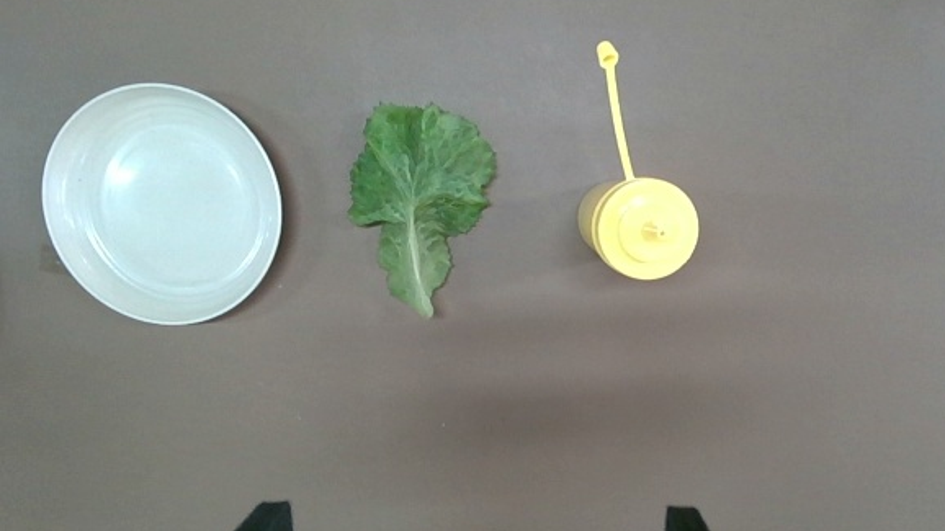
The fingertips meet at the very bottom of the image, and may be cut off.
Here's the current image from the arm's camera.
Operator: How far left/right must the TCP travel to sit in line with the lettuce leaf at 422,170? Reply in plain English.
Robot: About 0.072 meters left, I think.
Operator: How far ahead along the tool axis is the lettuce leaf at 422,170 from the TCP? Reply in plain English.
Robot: About 0.378 meters along the axis.
